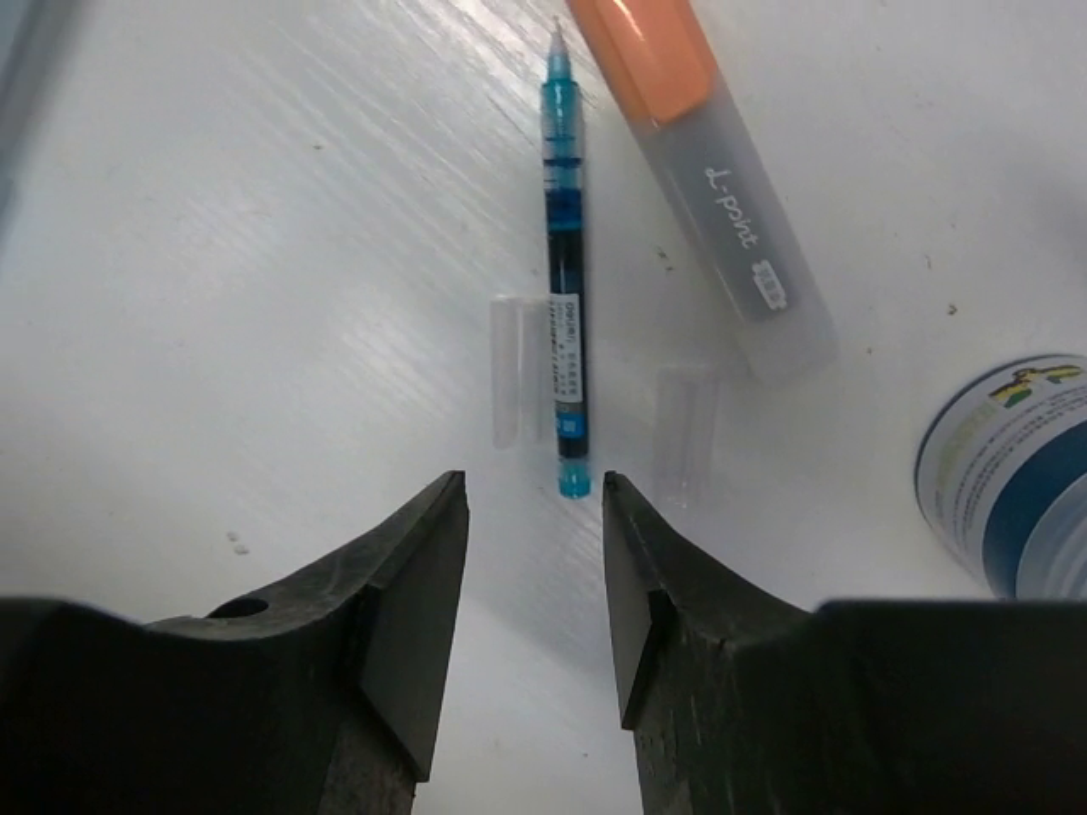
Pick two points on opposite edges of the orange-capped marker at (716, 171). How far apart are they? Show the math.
True size ≈ 2.3 cm
Endpoints: (667, 196), (756, 152)
Size in pixels = √((756 − 667)² + (196 − 152)²) = 99 px
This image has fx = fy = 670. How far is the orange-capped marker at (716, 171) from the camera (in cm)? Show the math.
Distance from the camera = focal length × true size ÷ size in pixels = 670 × 2.3 ÷ 99 = 15.6 cm
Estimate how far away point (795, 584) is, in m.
0.206
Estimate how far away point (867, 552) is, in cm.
20.1
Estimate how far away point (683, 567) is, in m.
0.091
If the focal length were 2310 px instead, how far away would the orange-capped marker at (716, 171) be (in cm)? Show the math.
Distance from the camera = focal length × true size ÷ size in pixels = 2310 × 2.3 ÷ 99 = 53.7 cm
